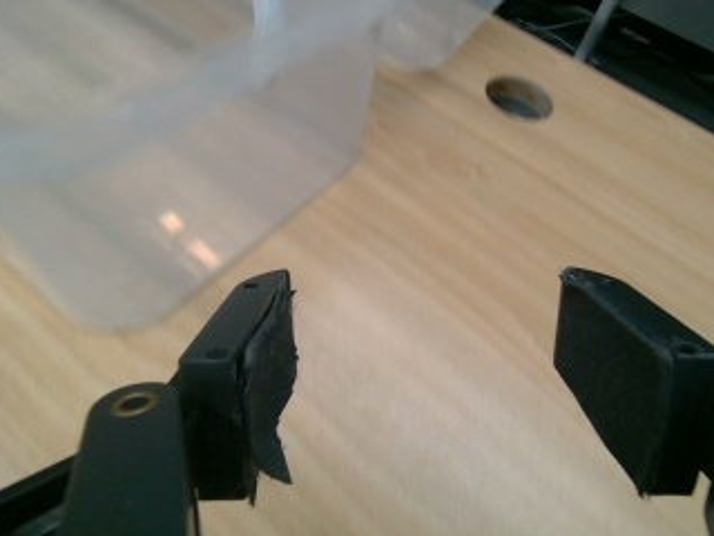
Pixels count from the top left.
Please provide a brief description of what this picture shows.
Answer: The picture shows two black gripper jaws held apart over a light wood-grain surface, with a translucent plastic container at the upper left and a round hole in the surface at the upper right.
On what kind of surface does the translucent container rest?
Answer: A light wood-grain tabletop.
Checking: how far is the point at [556, 231] from the box wall seen at [137, 190]? Give it in m. Roughly is fine.
Answer: about 0.21 meters
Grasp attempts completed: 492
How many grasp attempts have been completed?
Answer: A total of 492 grasp attempts have been completed.
